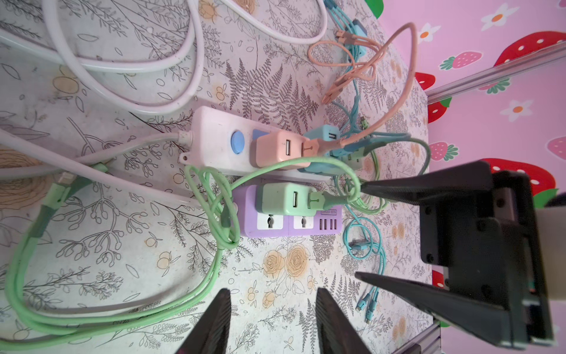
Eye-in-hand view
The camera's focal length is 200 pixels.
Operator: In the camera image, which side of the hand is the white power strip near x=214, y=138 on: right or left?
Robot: left
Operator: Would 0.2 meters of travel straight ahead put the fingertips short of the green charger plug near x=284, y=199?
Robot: no
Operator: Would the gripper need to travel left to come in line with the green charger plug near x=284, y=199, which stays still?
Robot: no
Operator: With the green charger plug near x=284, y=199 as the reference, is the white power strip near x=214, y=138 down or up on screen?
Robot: up
